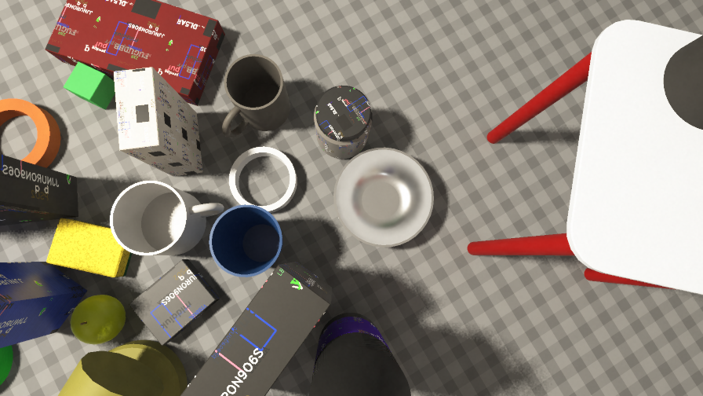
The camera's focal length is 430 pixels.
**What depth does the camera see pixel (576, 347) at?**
About 60.7 cm

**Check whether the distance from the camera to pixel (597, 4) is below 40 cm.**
No

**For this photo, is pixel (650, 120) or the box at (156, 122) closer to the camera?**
Pixel (650, 120)

